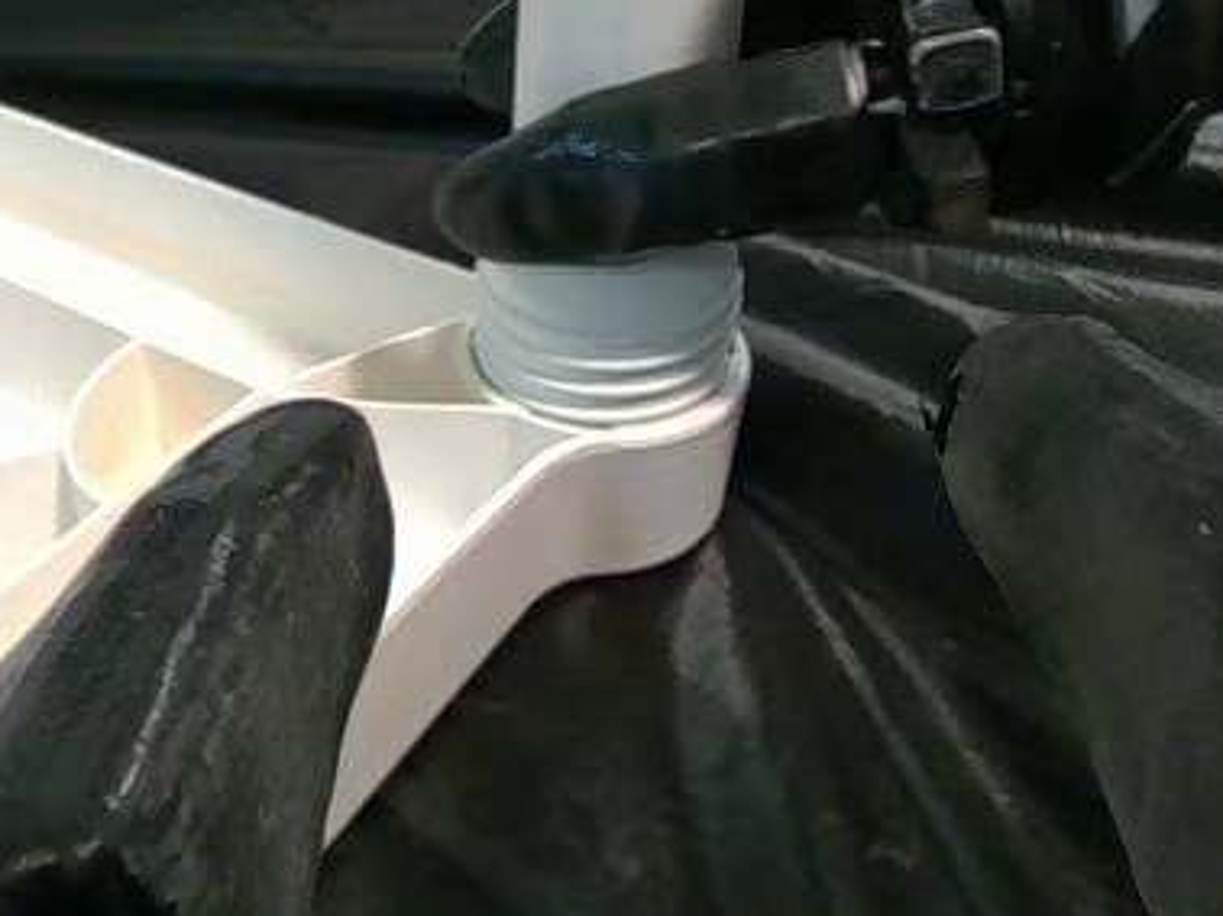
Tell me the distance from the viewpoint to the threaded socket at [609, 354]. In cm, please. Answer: 21.4
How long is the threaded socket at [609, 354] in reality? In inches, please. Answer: 1.8
